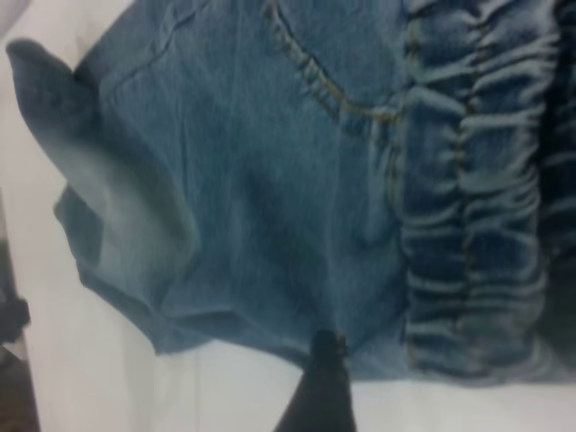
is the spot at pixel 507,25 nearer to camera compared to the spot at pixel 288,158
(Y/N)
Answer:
Y.
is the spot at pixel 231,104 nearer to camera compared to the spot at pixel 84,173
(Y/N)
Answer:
Y.
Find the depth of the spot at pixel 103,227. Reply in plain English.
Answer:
That's 37.6 cm.
